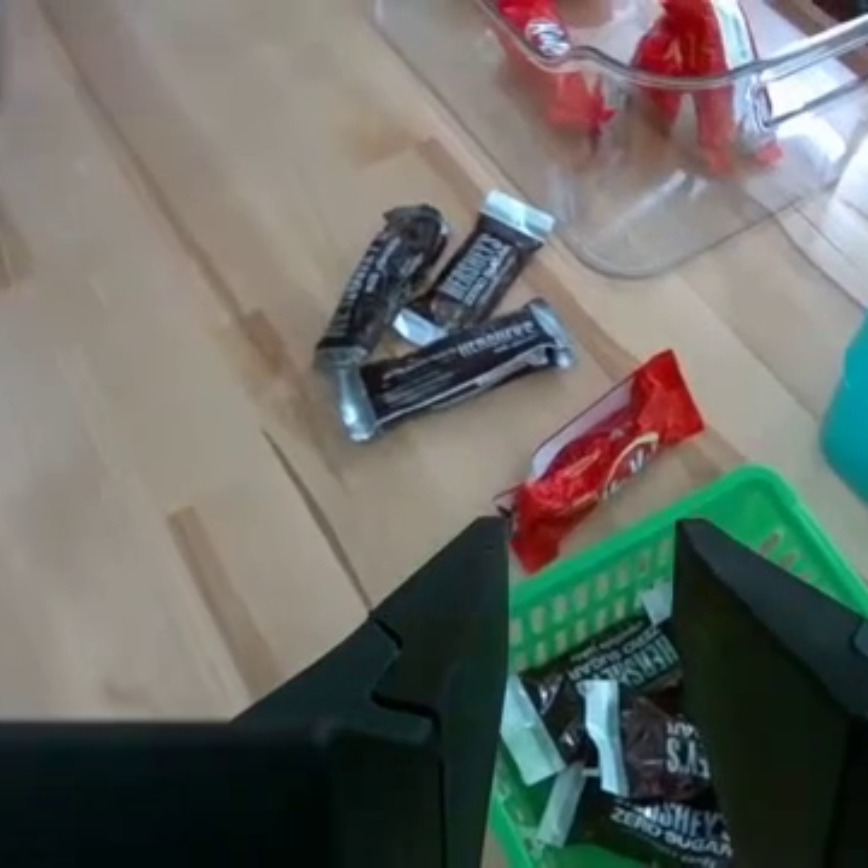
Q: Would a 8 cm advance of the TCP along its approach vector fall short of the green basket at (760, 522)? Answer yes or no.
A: Yes
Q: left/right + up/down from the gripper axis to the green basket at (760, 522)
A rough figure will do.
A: Right: 2 in and down: 2 in
